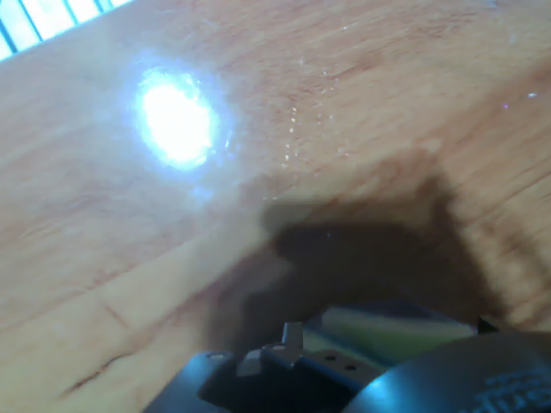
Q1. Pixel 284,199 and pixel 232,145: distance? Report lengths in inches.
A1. 2.2 inches

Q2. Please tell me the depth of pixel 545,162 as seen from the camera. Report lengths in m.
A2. 0.411 meters

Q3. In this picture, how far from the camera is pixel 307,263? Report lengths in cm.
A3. 39.6 centimeters

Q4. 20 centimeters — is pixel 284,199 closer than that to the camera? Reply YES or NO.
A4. NO

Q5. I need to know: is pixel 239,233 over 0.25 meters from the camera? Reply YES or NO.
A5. YES

